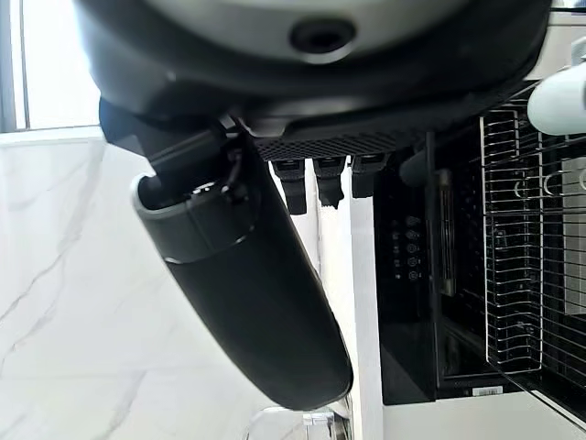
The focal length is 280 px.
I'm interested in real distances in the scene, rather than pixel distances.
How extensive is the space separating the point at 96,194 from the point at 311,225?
69.3cm

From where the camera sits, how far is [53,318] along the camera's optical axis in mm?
876

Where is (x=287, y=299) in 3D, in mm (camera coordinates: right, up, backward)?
(-1, -15, -61)

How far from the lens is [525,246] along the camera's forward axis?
479 millimetres

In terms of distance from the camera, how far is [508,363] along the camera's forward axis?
47.6cm

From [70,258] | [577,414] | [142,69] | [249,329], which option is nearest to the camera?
[142,69]

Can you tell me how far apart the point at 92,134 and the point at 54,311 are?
57.4 centimetres

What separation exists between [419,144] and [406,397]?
431mm

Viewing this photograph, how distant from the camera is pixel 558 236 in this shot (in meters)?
0.47

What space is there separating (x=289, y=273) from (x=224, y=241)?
0.02 m

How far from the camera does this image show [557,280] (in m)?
0.48

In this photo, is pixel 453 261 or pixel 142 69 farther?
pixel 453 261

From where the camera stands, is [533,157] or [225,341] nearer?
[225,341]

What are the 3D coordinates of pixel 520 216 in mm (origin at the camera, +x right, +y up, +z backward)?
(390, 24, -474)

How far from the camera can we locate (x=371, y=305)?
0.45 m

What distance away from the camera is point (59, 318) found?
0.88 m

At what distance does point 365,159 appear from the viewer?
0.442 ft

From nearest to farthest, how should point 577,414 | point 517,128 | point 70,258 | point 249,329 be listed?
point 249,329 < point 577,414 < point 517,128 < point 70,258

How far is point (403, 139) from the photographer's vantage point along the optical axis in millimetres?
74

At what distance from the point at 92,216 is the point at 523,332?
1129 mm

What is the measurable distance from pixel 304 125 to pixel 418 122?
0.073 ft

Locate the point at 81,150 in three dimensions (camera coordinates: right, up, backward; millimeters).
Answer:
(-668, 254, -873)

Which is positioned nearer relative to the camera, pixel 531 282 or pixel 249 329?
pixel 249 329
